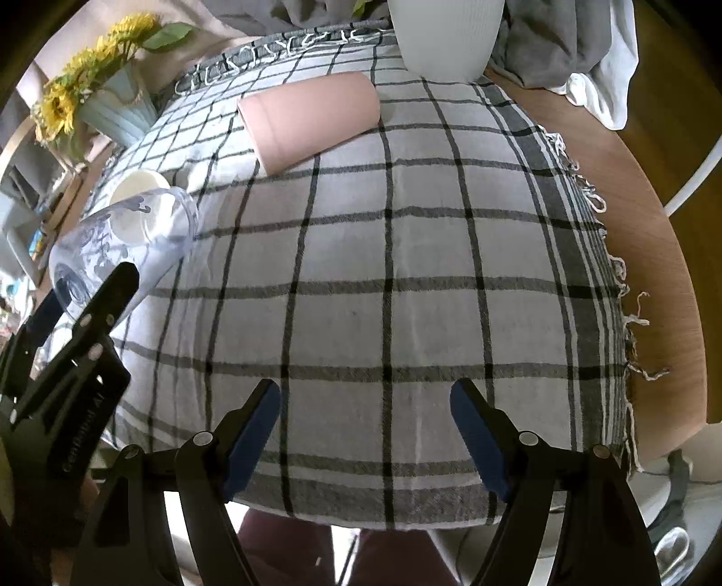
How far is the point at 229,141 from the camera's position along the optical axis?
0.797 feet

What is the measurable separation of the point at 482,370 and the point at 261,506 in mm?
159

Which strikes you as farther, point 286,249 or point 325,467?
point 286,249

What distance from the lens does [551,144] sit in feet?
0.616

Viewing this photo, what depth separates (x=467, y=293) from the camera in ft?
0.523

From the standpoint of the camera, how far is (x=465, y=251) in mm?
168

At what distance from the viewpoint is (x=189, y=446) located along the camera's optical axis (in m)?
0.064

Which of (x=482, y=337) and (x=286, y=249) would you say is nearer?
(x=482, y=337)

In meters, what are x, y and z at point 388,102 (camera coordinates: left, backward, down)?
(-0.025, -0.231, -0.216)

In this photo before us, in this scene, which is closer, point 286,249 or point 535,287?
point 535,287

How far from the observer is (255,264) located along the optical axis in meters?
0.183

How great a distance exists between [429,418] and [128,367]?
0.788ft

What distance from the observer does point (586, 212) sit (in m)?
0.165

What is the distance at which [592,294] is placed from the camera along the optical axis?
0.146 m

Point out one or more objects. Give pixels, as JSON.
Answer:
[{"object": "clear cup", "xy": [122, 244]}]

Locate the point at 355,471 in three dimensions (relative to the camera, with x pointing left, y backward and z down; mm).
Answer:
(5, -135, 89)

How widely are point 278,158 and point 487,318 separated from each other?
184 mm

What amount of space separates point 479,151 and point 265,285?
8.02 inches
